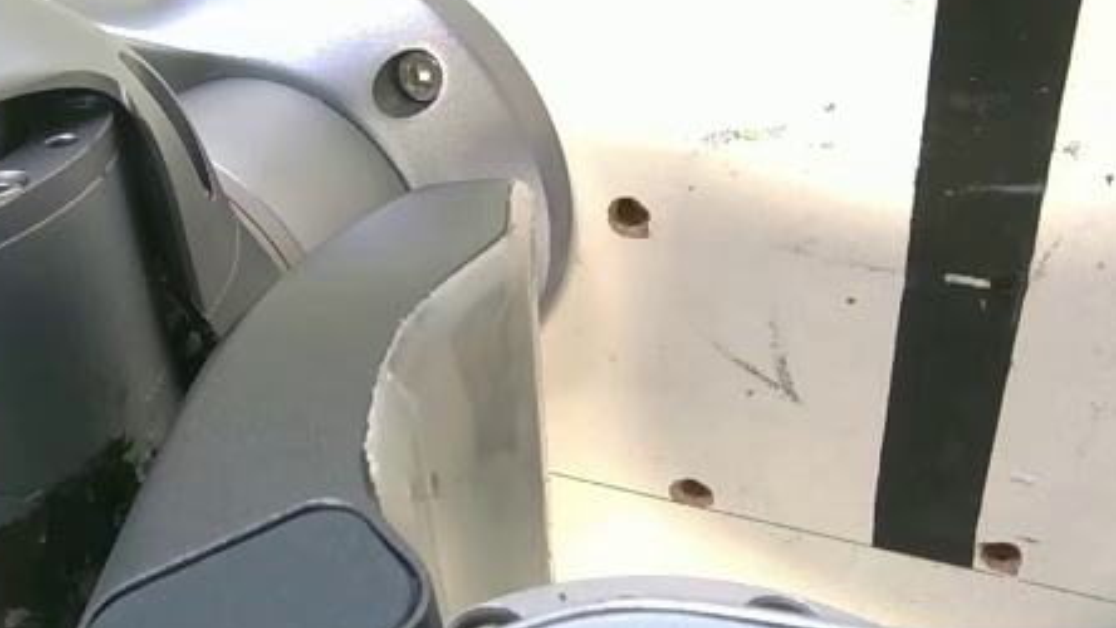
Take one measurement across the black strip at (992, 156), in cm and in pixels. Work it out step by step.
Actual size ≈ 1.9 cm
Endpoints: (924, 143), (1047, 167)
Apparent size = √((1047 - 924)² + (167 - 143)²) = 125 px
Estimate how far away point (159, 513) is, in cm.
7.6
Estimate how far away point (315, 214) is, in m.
0.169
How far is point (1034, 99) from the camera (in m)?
0.154
